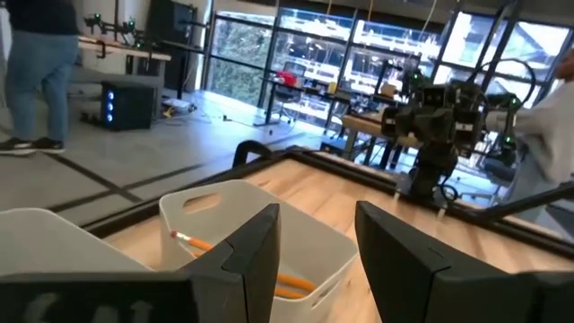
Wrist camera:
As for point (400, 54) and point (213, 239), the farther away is point (400, 54).
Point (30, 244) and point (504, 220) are 0.87 m apart.
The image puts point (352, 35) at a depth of 3.91 m.
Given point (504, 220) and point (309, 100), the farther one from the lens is point (309, 100).
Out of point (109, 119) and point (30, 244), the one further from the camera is point (109, 119).
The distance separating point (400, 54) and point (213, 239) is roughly 3.91 m.
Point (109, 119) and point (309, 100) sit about 2.50 m from each other.
